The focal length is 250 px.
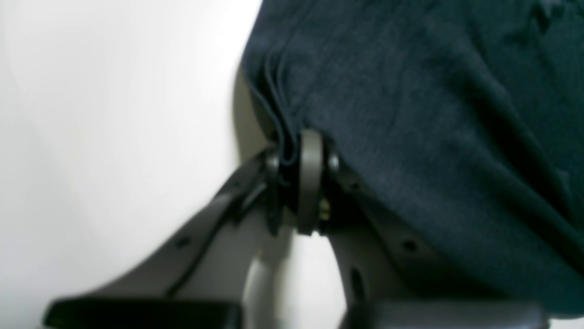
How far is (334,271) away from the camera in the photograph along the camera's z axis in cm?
15.2

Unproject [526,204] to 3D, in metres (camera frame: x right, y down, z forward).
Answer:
(0.153, 0.025, 0.162)

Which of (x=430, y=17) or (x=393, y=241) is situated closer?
(x=393, y=241)

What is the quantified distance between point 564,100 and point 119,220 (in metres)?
0.295

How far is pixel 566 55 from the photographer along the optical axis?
0.170m

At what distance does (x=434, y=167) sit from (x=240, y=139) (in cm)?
12.1

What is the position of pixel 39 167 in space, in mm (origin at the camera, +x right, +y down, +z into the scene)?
(-126, 0, 119)

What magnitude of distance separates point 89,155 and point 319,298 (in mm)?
149

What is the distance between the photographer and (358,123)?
0.477 feet

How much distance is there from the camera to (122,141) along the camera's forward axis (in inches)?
4.98

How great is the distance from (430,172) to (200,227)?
0.469 ft

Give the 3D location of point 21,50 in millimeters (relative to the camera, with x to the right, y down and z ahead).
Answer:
(-130, -55, 113)

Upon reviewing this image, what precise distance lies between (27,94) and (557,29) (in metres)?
0.322

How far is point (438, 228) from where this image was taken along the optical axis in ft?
0.506

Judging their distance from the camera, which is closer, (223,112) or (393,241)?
(393,241)

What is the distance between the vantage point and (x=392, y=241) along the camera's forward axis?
0.205 ft

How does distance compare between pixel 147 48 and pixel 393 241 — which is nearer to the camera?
pixel 393 241

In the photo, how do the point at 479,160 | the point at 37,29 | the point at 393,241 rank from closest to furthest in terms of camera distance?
1. the point at 393,241
2. the point at 37,29
3. the point at 479,160

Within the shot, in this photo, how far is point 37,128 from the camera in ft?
0.386

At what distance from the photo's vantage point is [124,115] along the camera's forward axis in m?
0.126

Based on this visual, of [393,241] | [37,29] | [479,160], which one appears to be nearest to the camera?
[393,241]

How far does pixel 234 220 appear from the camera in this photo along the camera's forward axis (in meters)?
0.075

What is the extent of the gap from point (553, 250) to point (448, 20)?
0.173 meters
